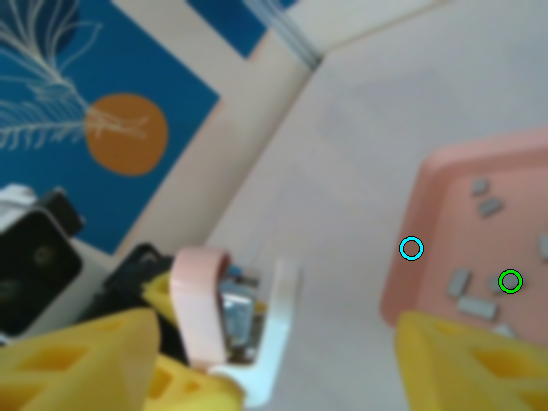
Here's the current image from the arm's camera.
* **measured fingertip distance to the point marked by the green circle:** 23.7 centimetres
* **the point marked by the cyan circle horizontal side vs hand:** right
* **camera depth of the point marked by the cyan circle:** 30.4 centimetres
